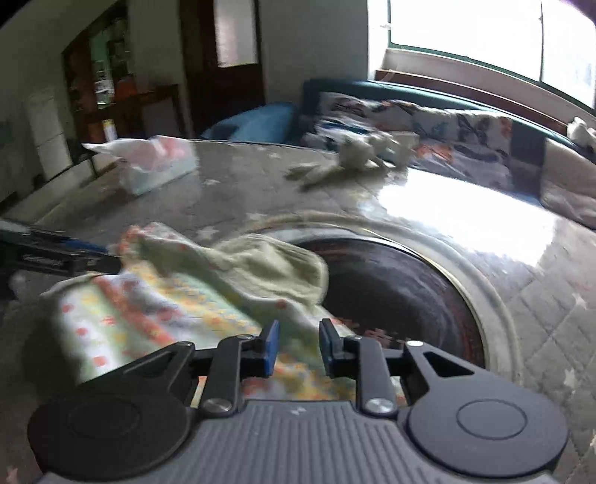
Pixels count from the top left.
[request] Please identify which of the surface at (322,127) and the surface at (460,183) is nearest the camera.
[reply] the surface at (460,183)
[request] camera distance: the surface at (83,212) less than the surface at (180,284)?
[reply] no
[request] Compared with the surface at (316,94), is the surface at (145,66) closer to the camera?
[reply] no
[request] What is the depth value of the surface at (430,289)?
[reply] roughly 22.7 cm
